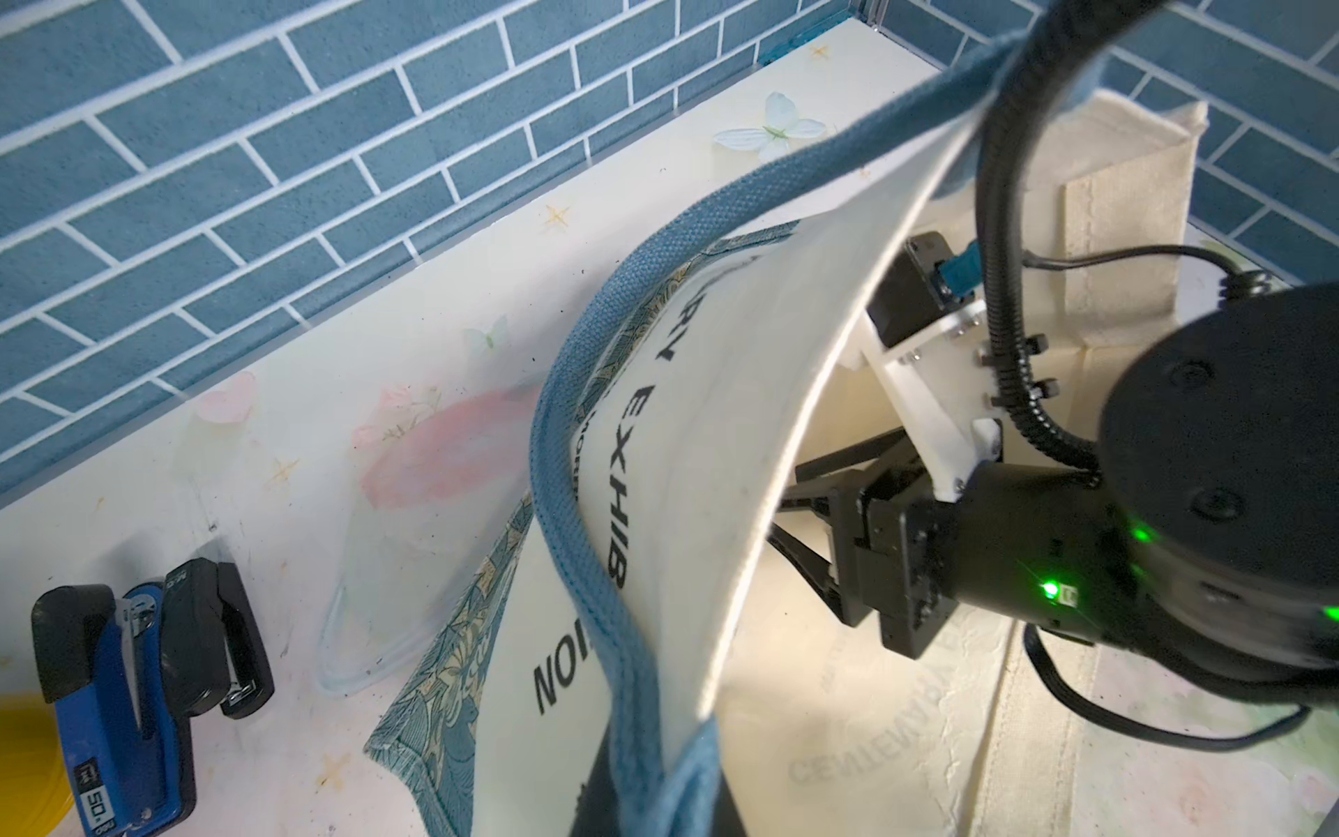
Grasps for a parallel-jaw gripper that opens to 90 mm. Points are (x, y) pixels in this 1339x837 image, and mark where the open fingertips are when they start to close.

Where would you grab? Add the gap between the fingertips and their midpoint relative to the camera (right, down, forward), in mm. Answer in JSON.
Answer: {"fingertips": [[177, 746], [293, 668]], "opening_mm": 78, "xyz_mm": [-277, 159, 309]}

